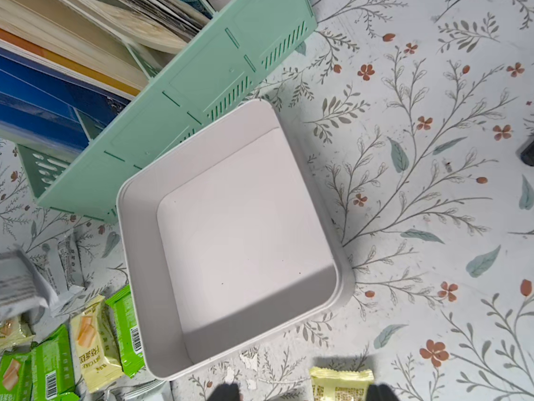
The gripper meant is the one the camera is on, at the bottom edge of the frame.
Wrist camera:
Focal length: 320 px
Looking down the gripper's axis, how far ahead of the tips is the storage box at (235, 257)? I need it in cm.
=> 21.2 centimeters
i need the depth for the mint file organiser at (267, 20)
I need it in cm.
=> 31.4 centimeters
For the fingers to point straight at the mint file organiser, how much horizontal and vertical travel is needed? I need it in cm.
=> 4.1 centimeters to the left; 11.3 centimeters up
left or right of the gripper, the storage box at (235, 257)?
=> Left
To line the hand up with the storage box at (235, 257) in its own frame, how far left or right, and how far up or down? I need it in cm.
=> 7.4 centimeters to the left; 9.0 centimeters down
